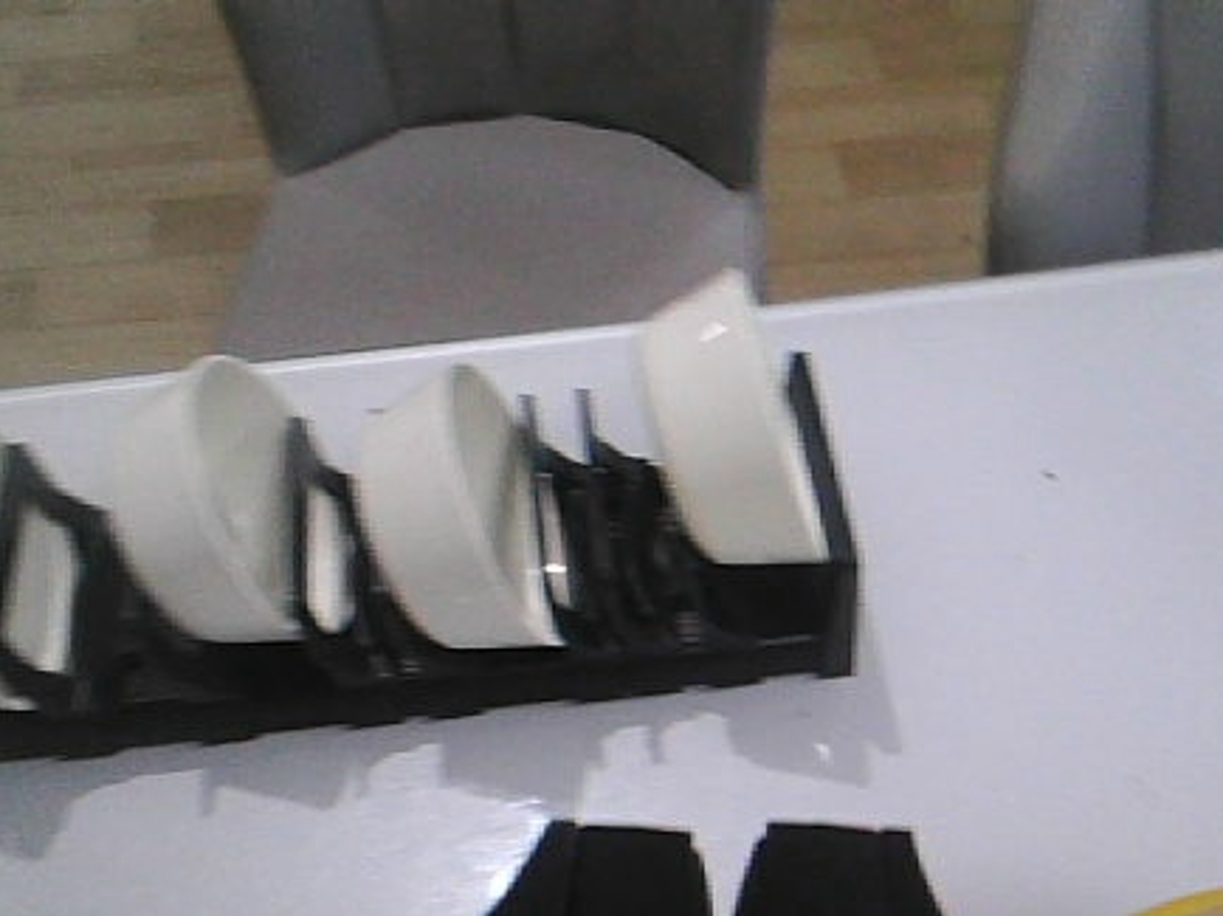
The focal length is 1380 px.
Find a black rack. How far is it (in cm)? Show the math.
Location: (655, 618)
Endpoints: (320, 460), (349, 723)
Apparent span = sqrt((349 - 320)^2 + (723 - 460)^2) = 265 px
Actual span ≈ 11.5 cm
Depth = focal length * actual span / apparent span = 1380 * 11.5 / 265 = 59.9 cm
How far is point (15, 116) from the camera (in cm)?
210.7
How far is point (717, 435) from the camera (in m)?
0.505
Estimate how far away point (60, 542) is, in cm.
59.7
